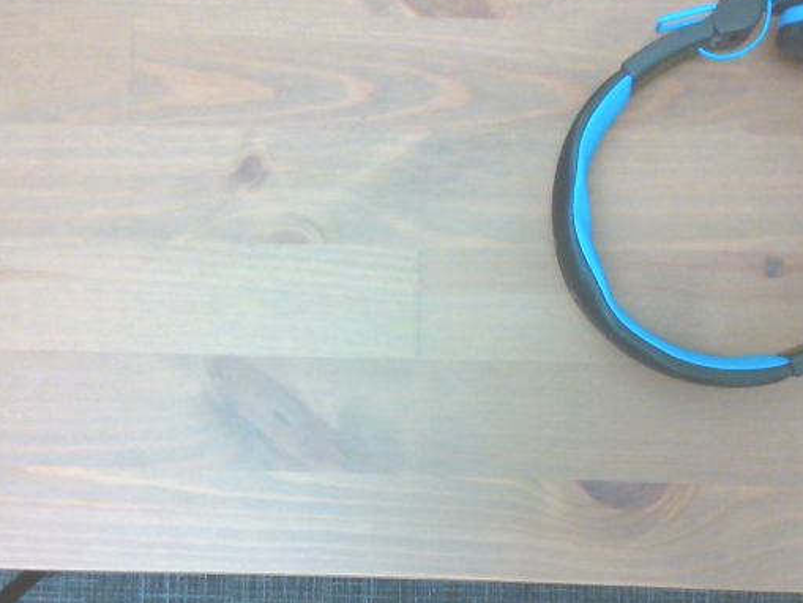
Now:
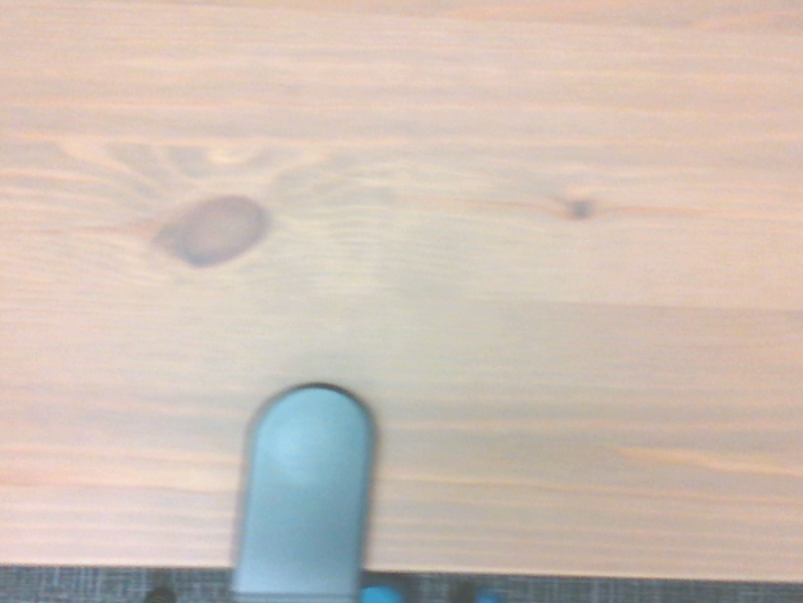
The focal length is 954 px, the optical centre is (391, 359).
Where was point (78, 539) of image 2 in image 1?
out of view
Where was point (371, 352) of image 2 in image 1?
out of view
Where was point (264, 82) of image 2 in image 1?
out of view
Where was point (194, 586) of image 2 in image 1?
hidden
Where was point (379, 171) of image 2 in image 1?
out of view
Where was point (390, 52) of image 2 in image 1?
out of view
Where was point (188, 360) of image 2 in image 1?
out of view
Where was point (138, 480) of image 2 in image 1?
out of view
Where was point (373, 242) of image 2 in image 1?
out of view
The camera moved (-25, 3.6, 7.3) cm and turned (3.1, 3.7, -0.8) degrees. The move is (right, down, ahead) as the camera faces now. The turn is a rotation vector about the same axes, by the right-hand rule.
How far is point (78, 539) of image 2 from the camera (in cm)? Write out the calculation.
In image 1: out of view, so can't triangulate
Depth ≈ 28.9 cm
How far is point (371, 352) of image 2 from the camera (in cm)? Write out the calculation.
In image 1: out of view, so can't triangulate
Depth ≈ 30.0 cm
